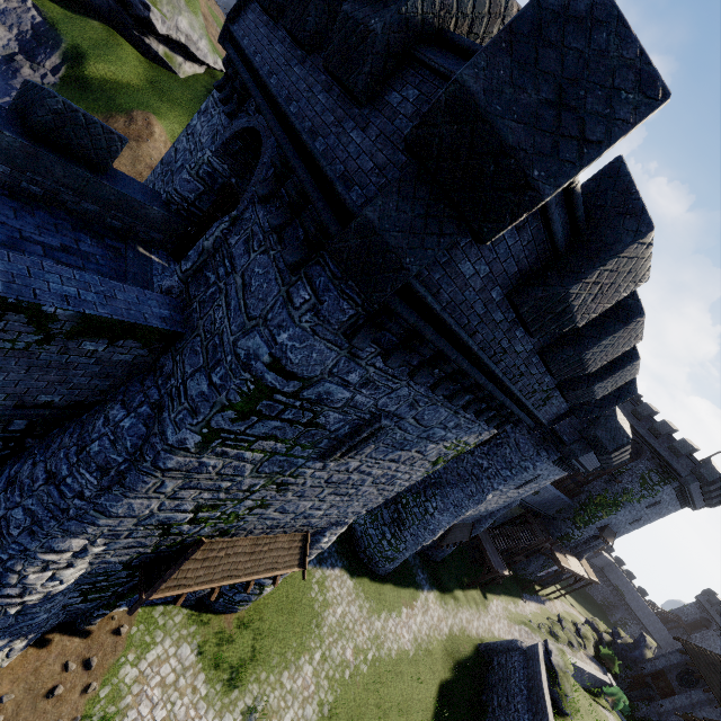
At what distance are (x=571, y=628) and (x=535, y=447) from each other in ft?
110

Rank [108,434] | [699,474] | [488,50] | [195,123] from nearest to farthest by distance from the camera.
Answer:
[488,50] < [108,434] < [195,123] < [699,474]

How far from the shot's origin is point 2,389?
18.4ft

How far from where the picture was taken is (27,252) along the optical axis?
6.36 m

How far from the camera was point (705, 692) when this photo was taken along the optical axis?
106 ft

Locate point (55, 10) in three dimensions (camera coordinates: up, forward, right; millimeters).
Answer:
(30231, 31156, -26337)

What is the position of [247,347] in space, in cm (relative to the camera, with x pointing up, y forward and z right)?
(20, 543, -171)

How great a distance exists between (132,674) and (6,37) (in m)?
45.0

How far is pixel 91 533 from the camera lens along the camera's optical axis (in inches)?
286

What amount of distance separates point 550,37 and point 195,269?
6474mm

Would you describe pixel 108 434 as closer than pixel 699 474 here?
Yes

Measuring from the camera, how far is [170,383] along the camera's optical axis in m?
6.39

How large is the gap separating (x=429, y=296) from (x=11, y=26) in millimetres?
46128

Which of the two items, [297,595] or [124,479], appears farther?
[297,595]

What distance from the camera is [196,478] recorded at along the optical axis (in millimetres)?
7102

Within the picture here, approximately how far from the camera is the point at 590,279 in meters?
4.79

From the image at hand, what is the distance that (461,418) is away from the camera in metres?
9.96

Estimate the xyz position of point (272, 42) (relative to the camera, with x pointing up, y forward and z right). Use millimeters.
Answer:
(6625, 7504, -1841)

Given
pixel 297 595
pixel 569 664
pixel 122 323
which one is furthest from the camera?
pixel 569 664

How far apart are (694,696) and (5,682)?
51.0m

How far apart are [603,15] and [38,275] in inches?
274

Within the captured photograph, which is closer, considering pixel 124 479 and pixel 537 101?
pixel 537 101

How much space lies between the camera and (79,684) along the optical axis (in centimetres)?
1038
